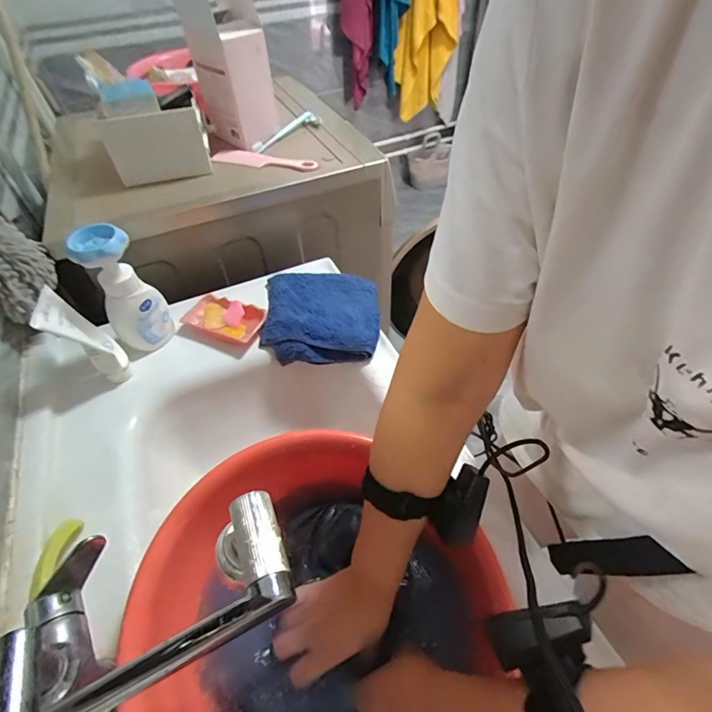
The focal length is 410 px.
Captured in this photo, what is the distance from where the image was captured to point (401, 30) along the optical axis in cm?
187.0

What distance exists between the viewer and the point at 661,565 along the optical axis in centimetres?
34.9

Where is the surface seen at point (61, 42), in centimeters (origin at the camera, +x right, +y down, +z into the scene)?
(-87.3, -93.0, 122.5)

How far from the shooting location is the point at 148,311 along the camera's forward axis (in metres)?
0.60

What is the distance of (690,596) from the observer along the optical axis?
38.6cm

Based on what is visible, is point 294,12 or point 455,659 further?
point 294,12

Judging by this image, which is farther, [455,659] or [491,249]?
[455,659]

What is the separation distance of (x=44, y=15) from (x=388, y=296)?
1.15m

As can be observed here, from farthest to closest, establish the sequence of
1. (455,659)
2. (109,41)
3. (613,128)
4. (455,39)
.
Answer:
(455,39)
(109,41)
(455,659)
(613,128)

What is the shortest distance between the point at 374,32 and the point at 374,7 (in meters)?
0.08

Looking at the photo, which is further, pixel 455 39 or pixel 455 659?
pixel 455 39

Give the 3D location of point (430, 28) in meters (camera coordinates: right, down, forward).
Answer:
(0.344, -1.511, 1.904)

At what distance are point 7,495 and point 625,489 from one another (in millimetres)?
598

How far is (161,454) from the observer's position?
0.61 meters

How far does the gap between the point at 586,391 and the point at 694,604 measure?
0.929ft

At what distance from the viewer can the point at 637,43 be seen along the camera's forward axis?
0.16 m

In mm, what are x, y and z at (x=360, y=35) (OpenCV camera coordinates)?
(19, -1387, 1789)

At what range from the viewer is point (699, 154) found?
165mm

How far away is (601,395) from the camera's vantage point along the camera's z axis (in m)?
0.27

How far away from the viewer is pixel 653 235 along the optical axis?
0.637 feet

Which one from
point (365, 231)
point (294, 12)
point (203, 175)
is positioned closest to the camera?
point (203, 175)

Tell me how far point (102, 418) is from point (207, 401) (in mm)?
139

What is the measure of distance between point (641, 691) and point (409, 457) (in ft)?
0.62
